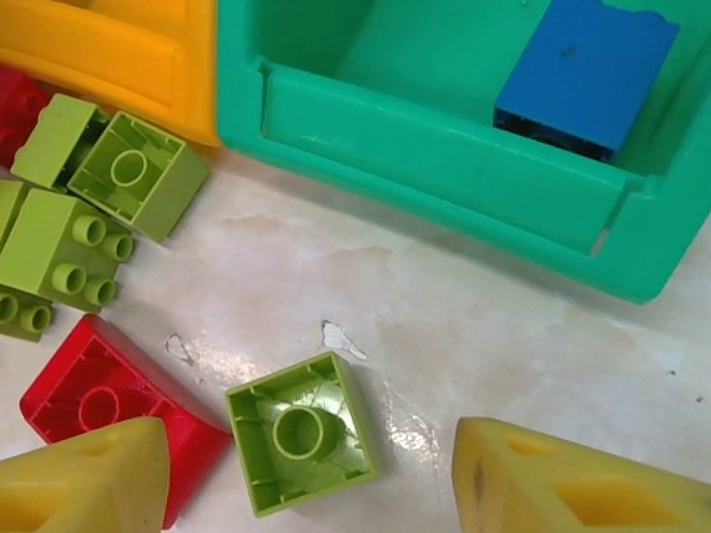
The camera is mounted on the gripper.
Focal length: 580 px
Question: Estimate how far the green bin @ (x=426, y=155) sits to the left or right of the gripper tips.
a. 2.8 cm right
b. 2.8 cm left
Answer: a

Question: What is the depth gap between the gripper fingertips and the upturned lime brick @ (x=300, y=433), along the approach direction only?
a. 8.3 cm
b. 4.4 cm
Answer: b

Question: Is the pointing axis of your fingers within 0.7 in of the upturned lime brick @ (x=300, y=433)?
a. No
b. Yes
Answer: a

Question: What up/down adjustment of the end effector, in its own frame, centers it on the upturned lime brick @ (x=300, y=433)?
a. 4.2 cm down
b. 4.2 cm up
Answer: a

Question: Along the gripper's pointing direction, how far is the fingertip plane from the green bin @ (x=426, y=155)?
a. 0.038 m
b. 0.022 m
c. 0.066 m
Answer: c

